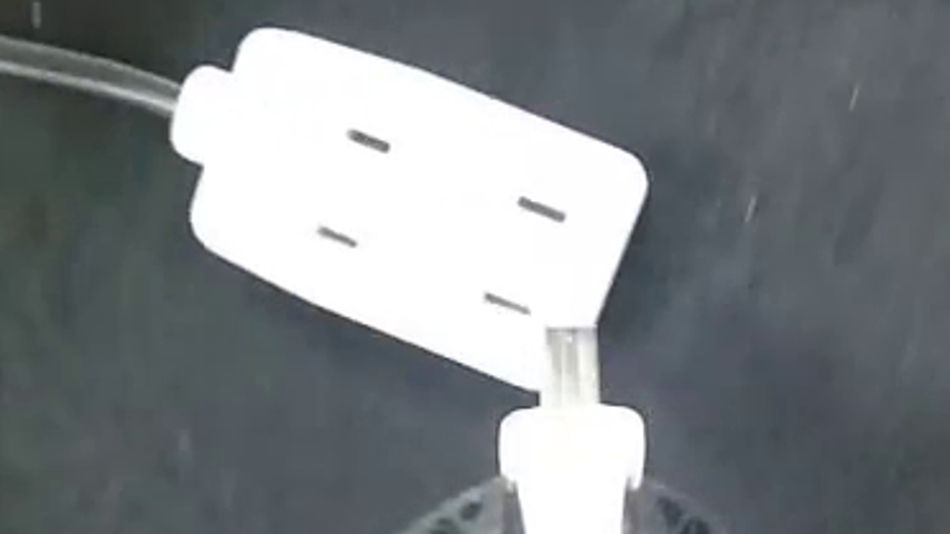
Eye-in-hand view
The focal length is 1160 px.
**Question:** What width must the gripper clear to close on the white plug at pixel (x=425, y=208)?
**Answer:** 3.3 centimetres

